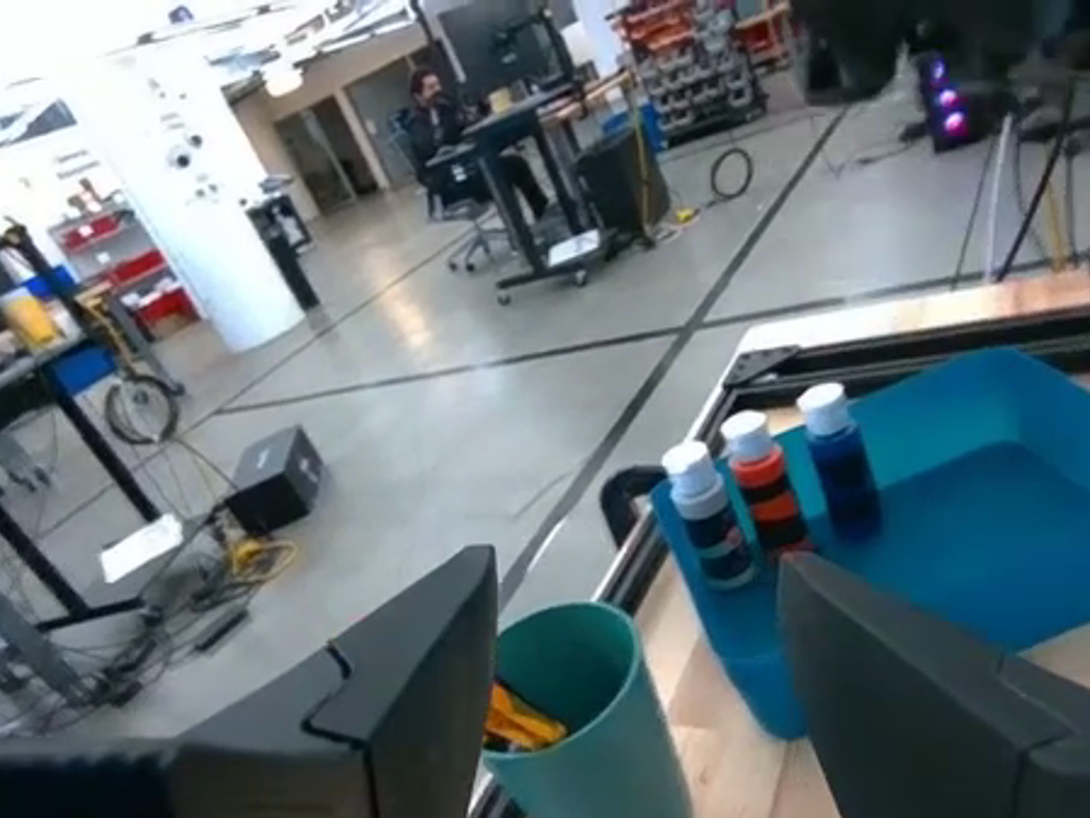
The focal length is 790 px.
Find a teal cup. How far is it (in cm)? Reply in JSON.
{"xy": [595, 787], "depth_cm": 30.9}
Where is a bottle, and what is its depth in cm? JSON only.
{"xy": [838, 452], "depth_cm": 48.0}
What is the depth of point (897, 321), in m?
0.721
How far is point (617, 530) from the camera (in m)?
0.638
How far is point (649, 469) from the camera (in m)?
0.613
